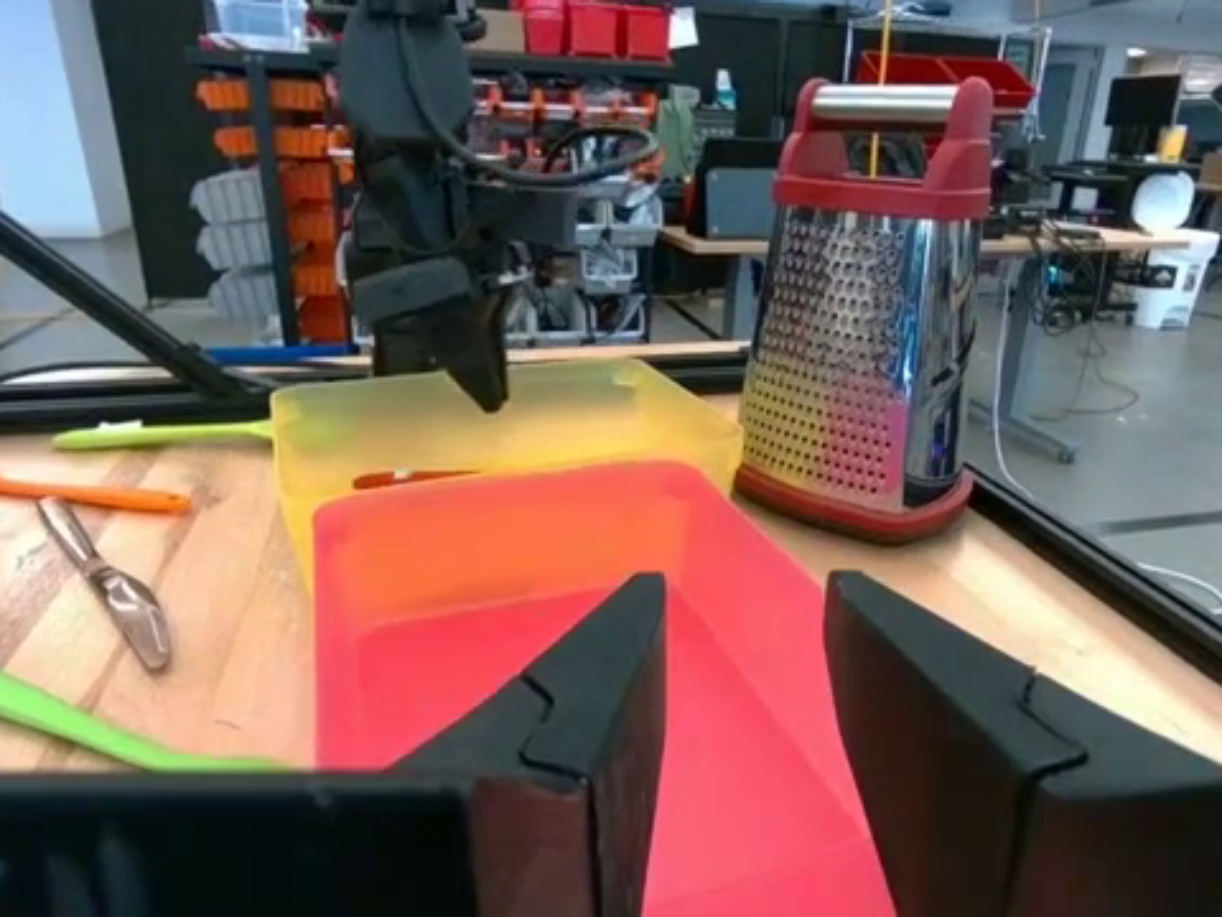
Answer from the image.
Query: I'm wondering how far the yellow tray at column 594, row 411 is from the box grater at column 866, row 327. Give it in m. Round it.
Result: Approximately 0.24 m.
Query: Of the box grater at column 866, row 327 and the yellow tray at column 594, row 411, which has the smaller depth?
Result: The box grater.
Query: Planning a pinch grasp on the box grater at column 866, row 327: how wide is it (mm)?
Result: Approximately 126 mm.
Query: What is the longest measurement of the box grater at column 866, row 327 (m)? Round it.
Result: Approximately 0.26 m.
